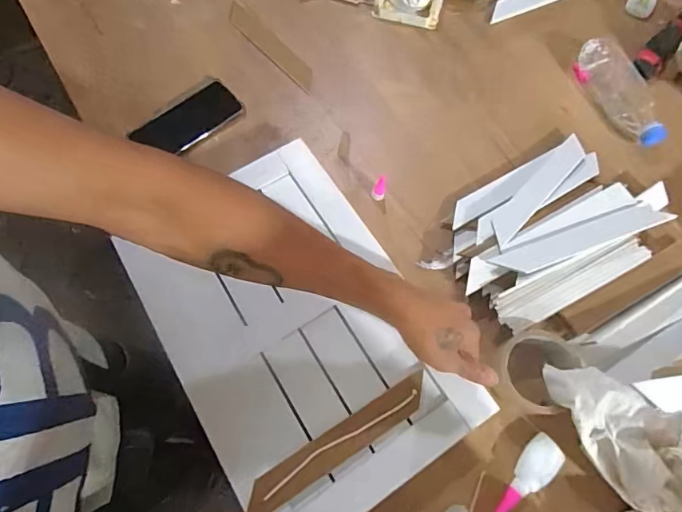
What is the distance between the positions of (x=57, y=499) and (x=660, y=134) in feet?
2.58

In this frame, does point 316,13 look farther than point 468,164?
Yes

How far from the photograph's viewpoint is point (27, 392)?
27.7cm

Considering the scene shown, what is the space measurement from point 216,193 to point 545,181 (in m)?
0.46

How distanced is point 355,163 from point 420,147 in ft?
0.33

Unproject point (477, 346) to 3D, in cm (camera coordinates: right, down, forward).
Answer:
(14.0, 9.2, 46.3)

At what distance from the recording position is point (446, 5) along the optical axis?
74.8cm

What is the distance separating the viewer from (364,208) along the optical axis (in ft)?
2.07

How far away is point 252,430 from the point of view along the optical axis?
0.49m

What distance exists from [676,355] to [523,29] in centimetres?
56.5

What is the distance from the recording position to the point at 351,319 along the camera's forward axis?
0.53 meters

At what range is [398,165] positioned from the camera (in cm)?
65.2

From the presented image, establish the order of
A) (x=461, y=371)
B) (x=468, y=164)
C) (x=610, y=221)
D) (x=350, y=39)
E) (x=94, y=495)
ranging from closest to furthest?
(x=461, y=371)
(x=94, y=495)
(x=610, y=221)
(x=468, y=164)
(x=350, y=39)

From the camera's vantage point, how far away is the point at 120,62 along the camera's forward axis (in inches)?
28.78

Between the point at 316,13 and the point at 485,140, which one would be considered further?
the point at 316,13

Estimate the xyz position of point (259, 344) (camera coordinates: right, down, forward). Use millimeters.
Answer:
(-93, 101, 521)

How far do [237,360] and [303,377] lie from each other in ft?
0.25

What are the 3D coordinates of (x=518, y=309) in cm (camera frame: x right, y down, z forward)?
(21.1, 6.3, 53.2)

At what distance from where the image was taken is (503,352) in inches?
20.29

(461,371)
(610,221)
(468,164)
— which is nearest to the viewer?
(461,371)

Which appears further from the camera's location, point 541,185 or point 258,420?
point 541,185

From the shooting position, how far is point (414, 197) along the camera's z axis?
632 millimetres

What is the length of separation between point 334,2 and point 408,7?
13.5 centimetres
